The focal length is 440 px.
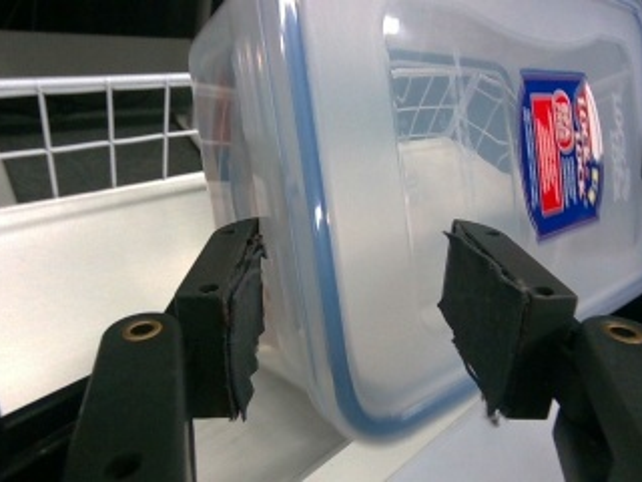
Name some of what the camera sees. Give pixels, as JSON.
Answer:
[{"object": "basket", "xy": [41, 91]}]

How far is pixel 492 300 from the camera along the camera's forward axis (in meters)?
0.08

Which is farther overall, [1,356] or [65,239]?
[65,239]

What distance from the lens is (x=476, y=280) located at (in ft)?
0.28

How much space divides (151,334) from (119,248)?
0.406 ft

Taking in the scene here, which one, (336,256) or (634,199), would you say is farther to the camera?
(634,199)

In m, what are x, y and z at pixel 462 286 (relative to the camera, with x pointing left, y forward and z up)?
(-0.029, 0.089, -0.009)

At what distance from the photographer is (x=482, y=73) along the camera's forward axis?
0.428 feet

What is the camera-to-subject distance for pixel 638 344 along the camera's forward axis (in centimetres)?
6.4

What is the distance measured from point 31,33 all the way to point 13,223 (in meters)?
1.56

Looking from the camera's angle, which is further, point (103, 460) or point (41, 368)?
point (41, 368)

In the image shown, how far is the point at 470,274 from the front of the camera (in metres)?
0.09

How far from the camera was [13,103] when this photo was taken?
172.5 cm

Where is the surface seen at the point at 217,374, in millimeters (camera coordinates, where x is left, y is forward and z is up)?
(18, 74, -23)

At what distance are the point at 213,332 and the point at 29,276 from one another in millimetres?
119

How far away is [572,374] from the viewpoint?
6.8 centimetres

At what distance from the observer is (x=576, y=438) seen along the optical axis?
6.6 centimetres

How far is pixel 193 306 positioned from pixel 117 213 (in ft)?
0.46
